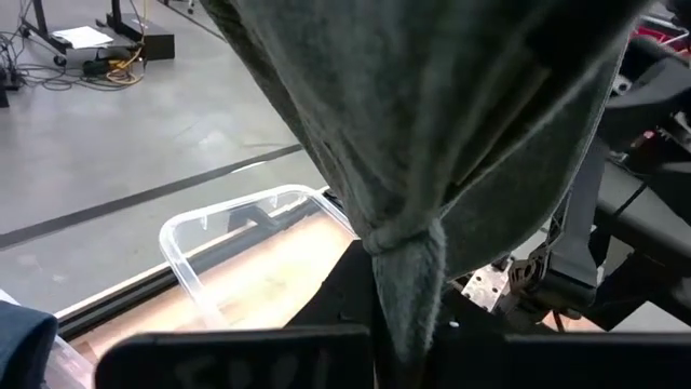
How far does the surface at (x=558, y=271) sit from the surface at (x=252, y=185) (centimeters)? 184.6cm.
How far does the surface at (x=398, y=62) sit from the surface at (x=230, y=78) (centimeters)? 343.5cm.
How far does the surface at (x=242, y=170) sit from the surface at (x=599, y=283) (centimeters)? 187.7cm.
